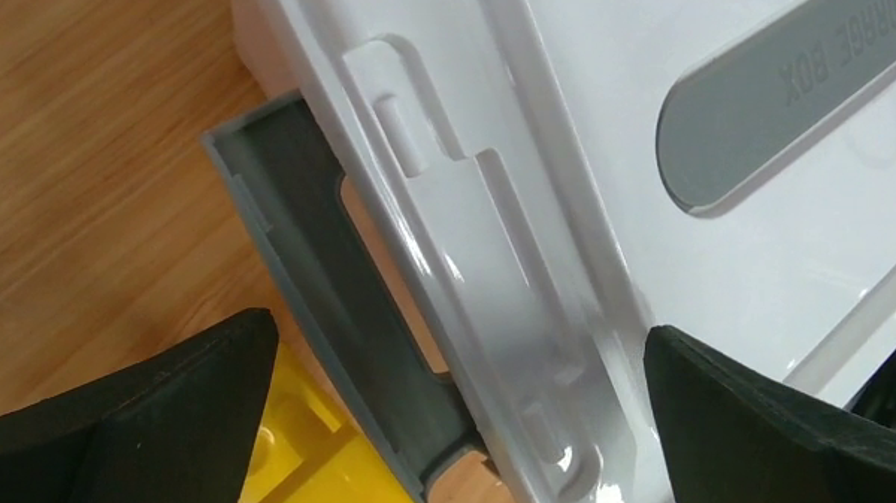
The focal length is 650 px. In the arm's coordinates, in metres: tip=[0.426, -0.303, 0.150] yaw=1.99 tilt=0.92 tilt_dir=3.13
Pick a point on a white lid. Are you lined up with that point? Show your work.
White lid: at (498, 14)
Where the gripper would land if lowered vertically: (456, 328)
Gap right in the image ≈ -0.008 m, after correcting for the viewing angle (in raw pixels, the point is right of the landing spot)
Gap up in the image ≈ 0.064 m
Image right, in the arm's axes = (cos(yaw), sin(yaw)) = (cos(1.99), sin(1.99)) = (-0.407, 0.913)
Image up, in the arm's axes = (-sin(yaw), cos(yaw)) = (-0.913, -0.407)
Move = gap right · image right + gap up · image up = -0.008 · (-0.407, 0.913) + 0.064 · (-0.913, -0.407) = (-0.055, -0.033) m
New position = tip + move = (0.426, -0.303) + (-0.055, -0.033) = (0.371, -0.336) m
Distance to move = √((-0.055)² + (-0.033)²) = 0.064 m
Lined up (within 0.02 m)? 0.064 ≥ 0.02, so no
